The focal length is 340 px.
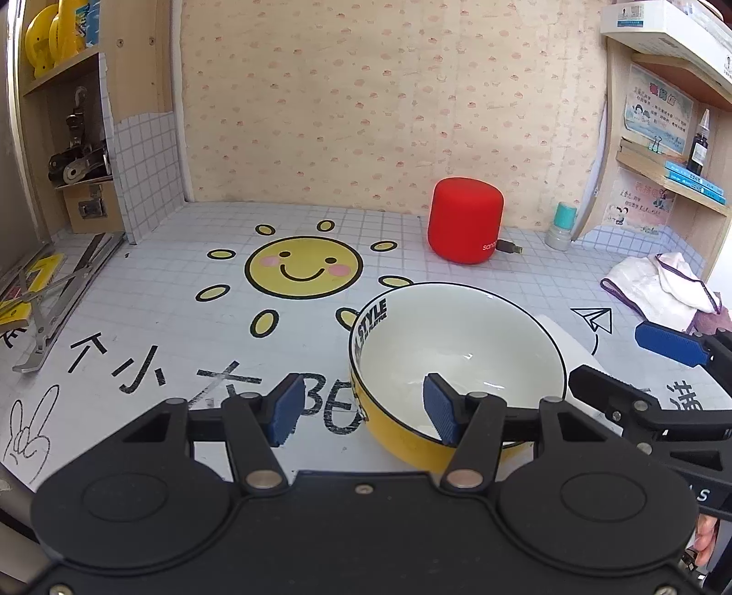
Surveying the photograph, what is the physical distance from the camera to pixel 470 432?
3.07 inches

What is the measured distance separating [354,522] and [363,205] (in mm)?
452

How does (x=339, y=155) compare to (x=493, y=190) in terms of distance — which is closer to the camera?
(x=493, y=190)

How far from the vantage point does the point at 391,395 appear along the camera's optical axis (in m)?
0.194

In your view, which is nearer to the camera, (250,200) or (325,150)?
(325,150)

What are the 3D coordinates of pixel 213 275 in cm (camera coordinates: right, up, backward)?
(-14.9, 2.4, -31.6)

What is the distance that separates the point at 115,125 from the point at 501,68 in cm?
46.6

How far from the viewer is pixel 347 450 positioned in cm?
18.5

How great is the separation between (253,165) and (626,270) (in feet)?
1.755

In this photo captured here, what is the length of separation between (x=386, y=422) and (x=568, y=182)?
0.448 m

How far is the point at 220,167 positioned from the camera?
1.445 ft

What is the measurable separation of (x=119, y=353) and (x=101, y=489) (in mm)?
235

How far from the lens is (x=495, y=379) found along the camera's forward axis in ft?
0.650

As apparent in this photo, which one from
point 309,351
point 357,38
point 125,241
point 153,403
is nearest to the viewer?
point 153,403

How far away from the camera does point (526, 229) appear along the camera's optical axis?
0.457 metres

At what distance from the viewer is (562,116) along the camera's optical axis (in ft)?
1.127

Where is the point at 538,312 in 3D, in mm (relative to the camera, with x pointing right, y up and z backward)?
(170, -13, -299)

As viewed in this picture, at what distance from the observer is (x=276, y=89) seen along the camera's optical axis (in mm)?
366

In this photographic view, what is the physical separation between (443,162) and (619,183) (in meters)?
0.269

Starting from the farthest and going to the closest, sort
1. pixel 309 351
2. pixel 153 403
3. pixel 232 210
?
pixel 232 210, pixel 309 351, pixel 153 403

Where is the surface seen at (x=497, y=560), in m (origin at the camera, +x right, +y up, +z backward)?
(0.020, -0.039, -0.037)

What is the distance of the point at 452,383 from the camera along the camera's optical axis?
209mm

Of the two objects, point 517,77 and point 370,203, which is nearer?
point 517,77
